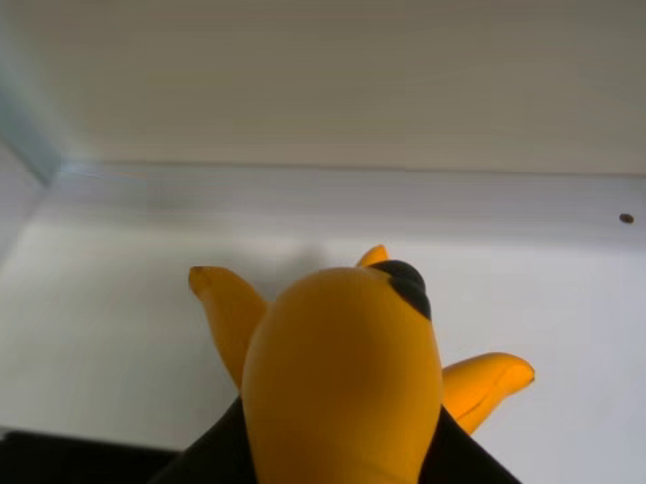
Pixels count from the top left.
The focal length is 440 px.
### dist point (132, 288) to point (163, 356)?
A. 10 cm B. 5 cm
B. 5 cm

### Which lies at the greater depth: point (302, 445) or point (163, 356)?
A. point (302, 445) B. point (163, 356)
B. point (163, 356)

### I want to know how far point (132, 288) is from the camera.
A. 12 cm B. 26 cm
B. 26 cm

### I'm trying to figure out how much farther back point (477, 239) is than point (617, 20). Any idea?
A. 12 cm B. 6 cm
B. 6 cm

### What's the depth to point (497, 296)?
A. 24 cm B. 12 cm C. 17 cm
A. 24 cm

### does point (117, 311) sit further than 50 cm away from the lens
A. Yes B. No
B. No

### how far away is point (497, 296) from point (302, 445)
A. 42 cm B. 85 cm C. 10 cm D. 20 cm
D. 20 cm

